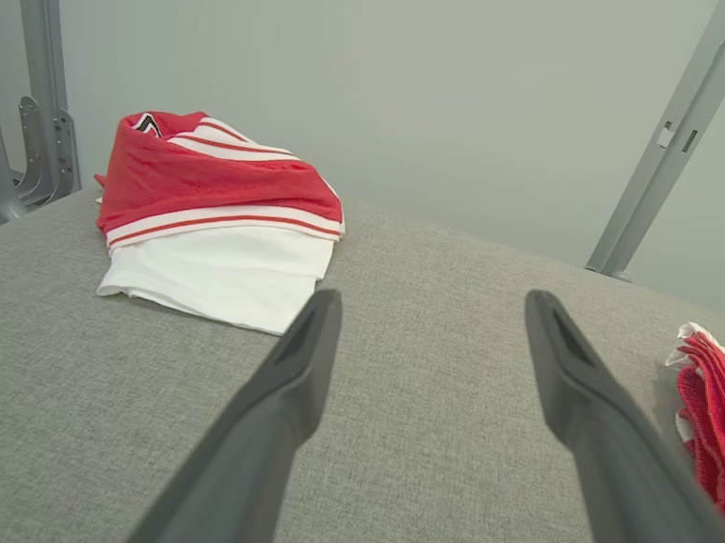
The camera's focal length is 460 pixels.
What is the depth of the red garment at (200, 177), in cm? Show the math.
Real size ≈ 14.8 cm
Opposite edges: (98, 181), (318, 173)
Apparent size = √((318 − 98)² + (181 − 173)²) = 220 px
Depth = focal length × real size ÷ apparent size = 460 × 14.8 ÷ 220 = 30.9 cm
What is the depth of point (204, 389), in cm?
22.4
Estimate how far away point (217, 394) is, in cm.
22.3
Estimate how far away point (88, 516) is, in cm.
16.8
